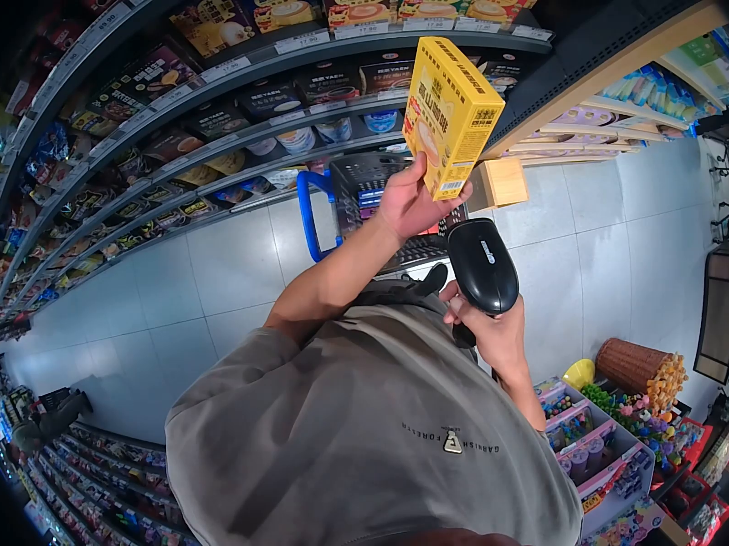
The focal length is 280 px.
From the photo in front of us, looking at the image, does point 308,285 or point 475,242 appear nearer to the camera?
point 475,242

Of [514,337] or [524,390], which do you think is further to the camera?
[524,390]

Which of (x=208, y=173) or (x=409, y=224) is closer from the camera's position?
(x=409, y=224)

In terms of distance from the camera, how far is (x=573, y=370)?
1449 millimetres

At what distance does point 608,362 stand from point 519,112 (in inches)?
67.19

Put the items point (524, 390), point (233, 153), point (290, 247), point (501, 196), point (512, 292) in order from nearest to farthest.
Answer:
point (512, 292) → point (524, 390) → point (233, 153) → point (501, 196) → point (290, 247)

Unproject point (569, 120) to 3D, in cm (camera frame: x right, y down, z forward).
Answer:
(64.4, -49.1, 60.8)

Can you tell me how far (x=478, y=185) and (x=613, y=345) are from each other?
1480mm

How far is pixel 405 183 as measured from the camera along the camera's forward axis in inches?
13.54

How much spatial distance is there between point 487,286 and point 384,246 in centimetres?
18.0

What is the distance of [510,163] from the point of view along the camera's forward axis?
101.8cm

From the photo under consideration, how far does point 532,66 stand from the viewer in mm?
472

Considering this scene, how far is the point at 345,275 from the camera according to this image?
1.317 ft

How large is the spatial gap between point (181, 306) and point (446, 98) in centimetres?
172.2

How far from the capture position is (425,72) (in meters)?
0.240

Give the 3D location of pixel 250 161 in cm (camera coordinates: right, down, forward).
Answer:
(-45.2, -43.4, 96.8)

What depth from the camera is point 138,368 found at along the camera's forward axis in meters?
1.436

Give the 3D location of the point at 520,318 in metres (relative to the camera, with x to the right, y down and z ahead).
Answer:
(0.171, 0.050, 0.270)

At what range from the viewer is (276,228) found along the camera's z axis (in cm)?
141.3

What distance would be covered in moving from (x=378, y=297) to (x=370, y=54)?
54.2 cm

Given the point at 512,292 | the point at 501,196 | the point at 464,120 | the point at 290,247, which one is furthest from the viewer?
the point at 290,247

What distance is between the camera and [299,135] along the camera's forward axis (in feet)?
2.735

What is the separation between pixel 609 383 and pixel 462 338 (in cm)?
200.9
